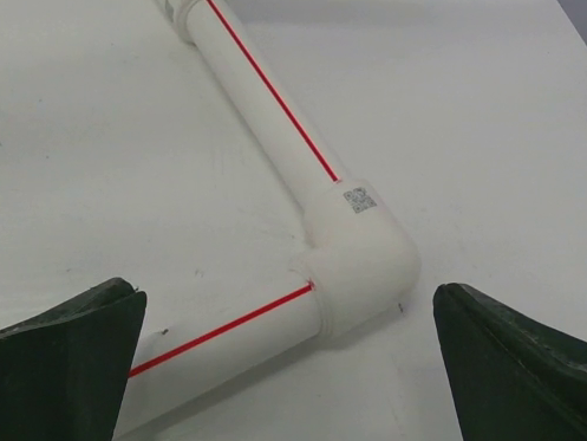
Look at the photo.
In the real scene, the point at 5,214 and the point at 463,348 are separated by 18.3 centimeters, point to point.
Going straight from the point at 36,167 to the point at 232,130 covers 9.0 centimeters.
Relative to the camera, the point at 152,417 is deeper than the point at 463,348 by 3.7 centimeters.
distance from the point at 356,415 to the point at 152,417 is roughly 7.4 centimeters
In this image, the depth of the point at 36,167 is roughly 22.2 centimeters.
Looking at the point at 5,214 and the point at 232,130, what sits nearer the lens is the point at 5,214.
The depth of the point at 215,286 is 20.6 centimeters.
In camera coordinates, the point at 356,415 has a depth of 18.8 centimeters.
